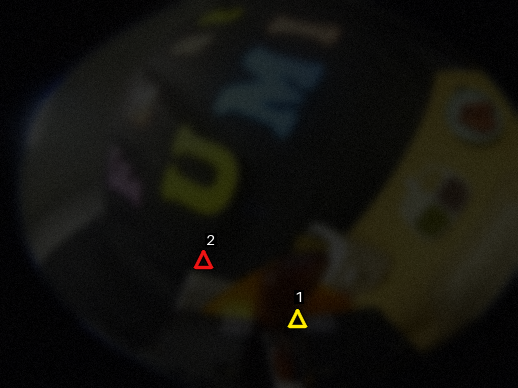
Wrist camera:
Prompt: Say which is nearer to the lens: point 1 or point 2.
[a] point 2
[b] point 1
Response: [b]

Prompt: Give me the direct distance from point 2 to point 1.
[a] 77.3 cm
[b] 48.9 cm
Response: [a]

